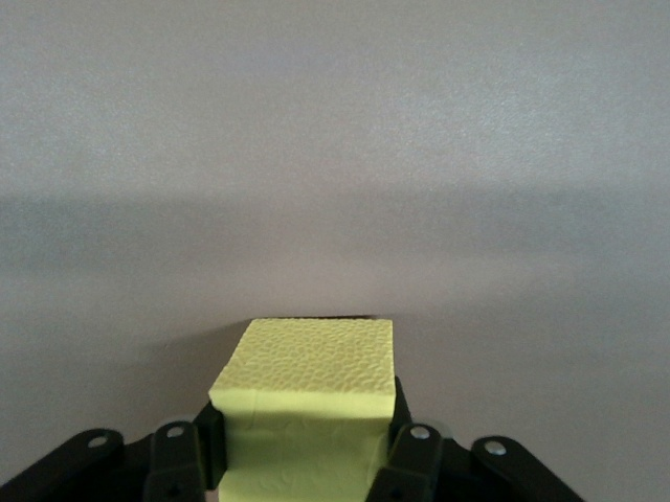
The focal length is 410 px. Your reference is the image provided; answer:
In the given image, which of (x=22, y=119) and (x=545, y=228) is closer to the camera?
(x=22, y=119)

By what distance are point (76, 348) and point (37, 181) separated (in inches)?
2.80

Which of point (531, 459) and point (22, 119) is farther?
point (22, 119)

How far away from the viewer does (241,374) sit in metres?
0.129

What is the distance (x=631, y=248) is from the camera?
19.2cm

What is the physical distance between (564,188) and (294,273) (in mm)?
128

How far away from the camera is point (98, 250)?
166 millimetres

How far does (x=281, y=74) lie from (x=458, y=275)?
0.115 metres

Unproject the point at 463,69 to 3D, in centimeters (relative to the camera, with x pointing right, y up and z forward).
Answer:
(5.2, 7.8, 16.8)

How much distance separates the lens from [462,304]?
188 mm

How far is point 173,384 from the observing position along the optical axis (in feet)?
0.592

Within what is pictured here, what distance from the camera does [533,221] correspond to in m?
0.184

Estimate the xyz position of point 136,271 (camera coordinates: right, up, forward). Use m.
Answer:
(-0.085, -0.007, 0.170)

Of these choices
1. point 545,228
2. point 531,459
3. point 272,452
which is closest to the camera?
point 531,459

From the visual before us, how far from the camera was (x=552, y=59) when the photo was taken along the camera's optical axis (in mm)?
172

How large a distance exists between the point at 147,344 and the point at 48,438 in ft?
0.204

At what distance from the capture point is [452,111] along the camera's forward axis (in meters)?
0.171
